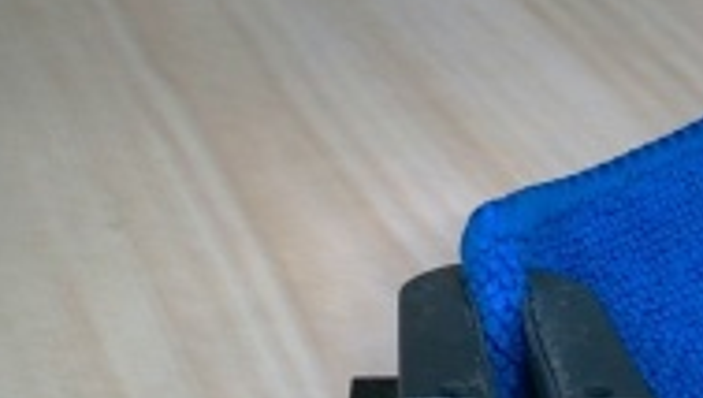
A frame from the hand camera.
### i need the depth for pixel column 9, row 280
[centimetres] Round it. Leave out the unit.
14

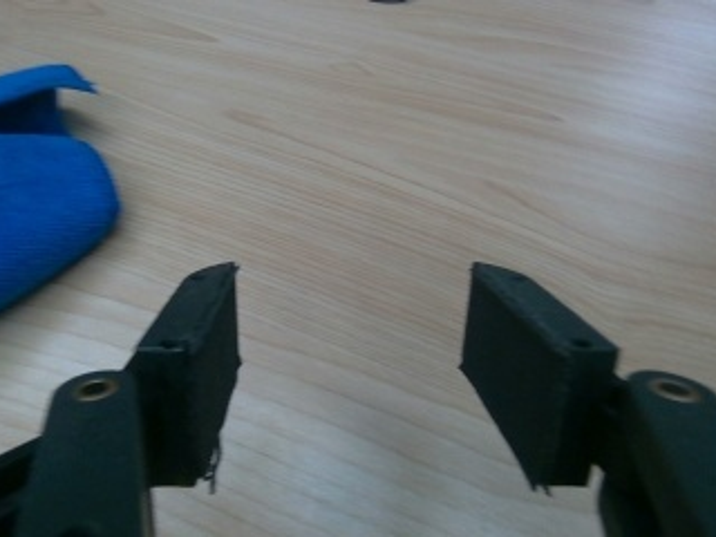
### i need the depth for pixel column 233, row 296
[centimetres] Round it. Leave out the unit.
9

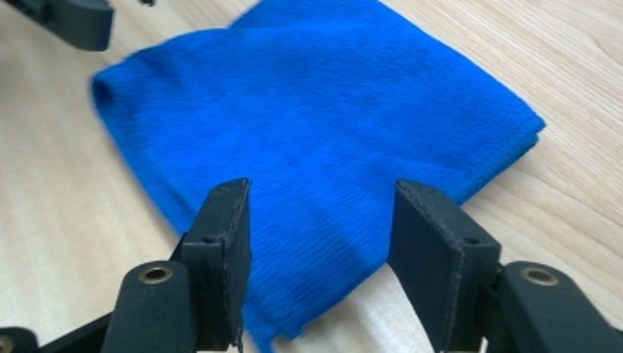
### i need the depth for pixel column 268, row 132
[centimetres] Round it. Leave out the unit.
18

